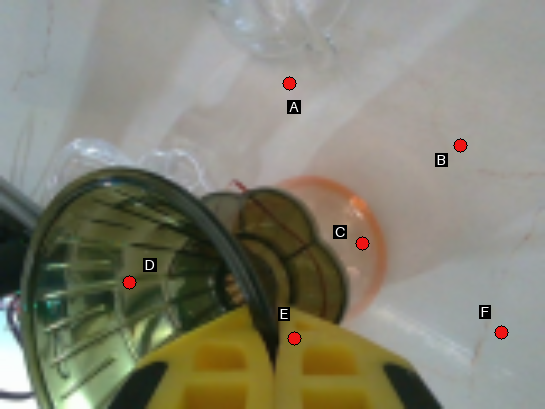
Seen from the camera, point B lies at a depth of 7.7 in.
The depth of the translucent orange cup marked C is 8.9 in.
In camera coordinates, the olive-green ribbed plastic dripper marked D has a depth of 5.4 in.
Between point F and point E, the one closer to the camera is point E.
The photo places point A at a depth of 9.4 in.
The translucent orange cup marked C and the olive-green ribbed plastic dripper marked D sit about 5.9 in from each other.
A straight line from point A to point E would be 8.0 in long.
